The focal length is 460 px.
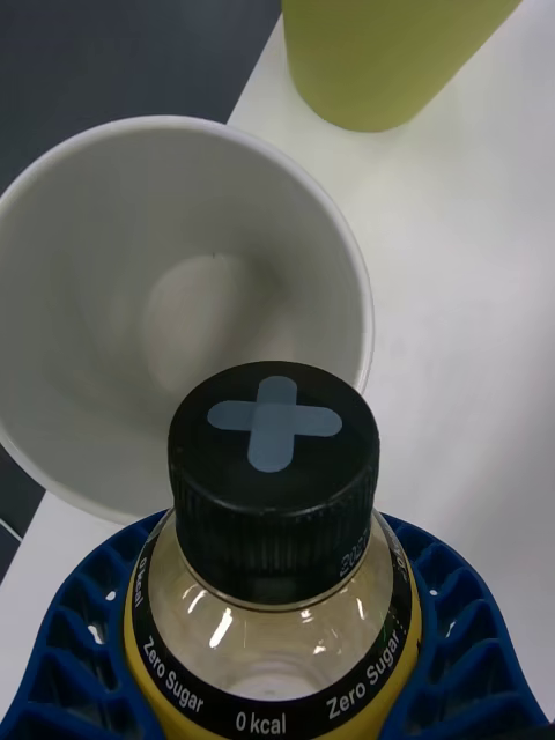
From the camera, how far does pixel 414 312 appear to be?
45.5 cm

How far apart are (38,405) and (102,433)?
5.1 centimetres

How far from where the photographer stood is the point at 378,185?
44.7 centimetres

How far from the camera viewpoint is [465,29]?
27.1 cm

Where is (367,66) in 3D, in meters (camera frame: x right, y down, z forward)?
(0.064, -0.214, 0.316)

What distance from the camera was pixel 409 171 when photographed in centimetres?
44.7

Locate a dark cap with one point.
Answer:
(274,463)

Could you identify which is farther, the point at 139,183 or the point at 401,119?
the point at 401,119

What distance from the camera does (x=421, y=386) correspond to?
460 mm

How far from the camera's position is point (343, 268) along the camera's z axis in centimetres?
23.9

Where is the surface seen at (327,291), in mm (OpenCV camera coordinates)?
(33, -52, 292)

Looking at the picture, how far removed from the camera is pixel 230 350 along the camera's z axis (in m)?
0.448

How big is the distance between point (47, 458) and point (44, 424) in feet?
0.080

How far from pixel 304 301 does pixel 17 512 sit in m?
1.161

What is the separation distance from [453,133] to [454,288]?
152mm

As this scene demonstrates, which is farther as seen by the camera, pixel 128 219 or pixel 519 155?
pixel 519 155

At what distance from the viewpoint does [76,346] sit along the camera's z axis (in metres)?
0.322

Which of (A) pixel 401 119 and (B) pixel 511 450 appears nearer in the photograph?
(A) pixel 401 119
